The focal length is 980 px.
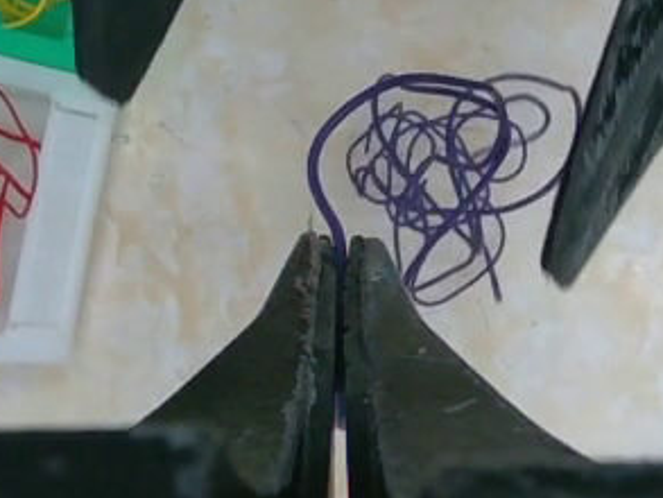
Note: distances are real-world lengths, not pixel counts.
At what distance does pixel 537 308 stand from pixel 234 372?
13.38 inches

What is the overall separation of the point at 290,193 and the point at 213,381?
343mm

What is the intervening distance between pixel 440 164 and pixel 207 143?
0.105m

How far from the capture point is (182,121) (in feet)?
1.445

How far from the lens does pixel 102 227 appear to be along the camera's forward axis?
44.7 centimetres

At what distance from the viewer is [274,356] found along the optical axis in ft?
0.326

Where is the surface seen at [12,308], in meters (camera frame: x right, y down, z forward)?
(-0.131, 0.024, 0.406)

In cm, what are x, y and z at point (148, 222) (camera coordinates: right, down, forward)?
(-8.3, -1.3, 44.4)

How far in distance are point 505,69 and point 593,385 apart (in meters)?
0.140

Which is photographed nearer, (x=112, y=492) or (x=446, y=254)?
(x=112, y=492)

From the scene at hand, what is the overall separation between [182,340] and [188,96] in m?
0.109

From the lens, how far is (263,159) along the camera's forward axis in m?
0.436

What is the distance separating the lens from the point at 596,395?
418 mm

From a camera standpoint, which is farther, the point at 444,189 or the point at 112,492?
the point at 444,189

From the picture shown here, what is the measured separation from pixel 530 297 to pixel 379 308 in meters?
0.318

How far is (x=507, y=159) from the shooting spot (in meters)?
0.421

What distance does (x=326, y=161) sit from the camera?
1.416ft

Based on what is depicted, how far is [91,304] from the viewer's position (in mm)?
448

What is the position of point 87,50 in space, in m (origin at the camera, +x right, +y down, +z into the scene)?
(-0.045, -0.037, 0.179)

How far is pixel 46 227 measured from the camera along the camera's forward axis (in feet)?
1.333
